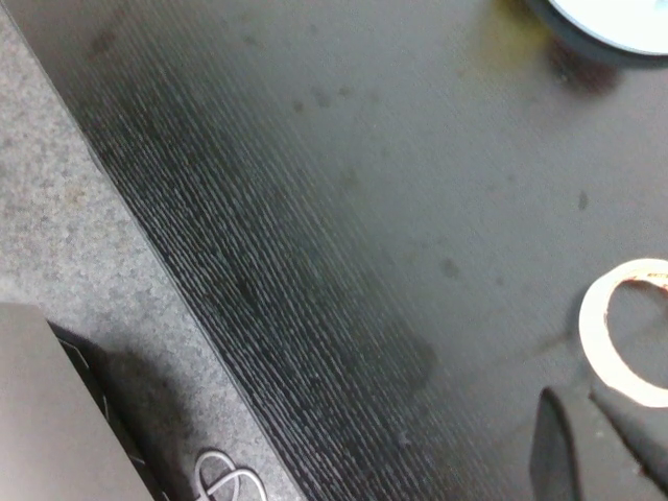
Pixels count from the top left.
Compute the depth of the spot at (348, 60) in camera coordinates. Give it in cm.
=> It's roughly 46.4 cm from the lens.
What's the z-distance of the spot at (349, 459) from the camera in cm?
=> I'd say 37.0 cm.
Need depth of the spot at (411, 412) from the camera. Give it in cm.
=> The depth is 38.4 cm.
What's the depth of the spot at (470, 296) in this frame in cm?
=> Close to 41.4 cm.
